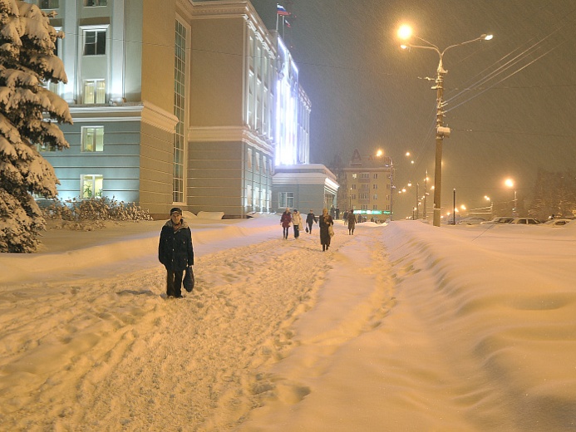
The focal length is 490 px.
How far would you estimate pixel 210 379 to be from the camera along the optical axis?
17.3ft

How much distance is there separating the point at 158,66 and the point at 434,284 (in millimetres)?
30099

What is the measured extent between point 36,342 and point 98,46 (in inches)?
1233

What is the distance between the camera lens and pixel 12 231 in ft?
43.5

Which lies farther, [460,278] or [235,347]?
[460,278]

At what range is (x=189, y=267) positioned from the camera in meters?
9.66

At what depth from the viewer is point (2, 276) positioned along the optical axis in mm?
11391

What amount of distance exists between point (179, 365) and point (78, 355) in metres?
1.38

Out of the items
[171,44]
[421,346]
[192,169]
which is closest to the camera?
[421,346]

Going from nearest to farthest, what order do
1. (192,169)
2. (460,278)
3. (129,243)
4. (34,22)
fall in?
(460,278) < (34,22) < (129,243) < (192,169)

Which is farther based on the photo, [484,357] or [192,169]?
[192,169]

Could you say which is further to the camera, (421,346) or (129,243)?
(129,243)

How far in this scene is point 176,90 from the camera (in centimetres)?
4113

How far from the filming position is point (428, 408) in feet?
14.0

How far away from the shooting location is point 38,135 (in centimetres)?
1454

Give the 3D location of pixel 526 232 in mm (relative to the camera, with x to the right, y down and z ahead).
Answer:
(13038, 887, 27103)

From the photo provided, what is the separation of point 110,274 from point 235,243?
11.2 meters

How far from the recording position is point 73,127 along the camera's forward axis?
3251cm

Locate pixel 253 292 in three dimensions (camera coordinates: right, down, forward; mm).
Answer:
(-763, 1655, 10566)

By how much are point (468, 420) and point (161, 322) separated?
16.8 ft

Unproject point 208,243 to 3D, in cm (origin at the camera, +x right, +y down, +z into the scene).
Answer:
(-383, 130, 2322)

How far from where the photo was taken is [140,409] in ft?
14.6

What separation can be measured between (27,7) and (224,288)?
10694mm
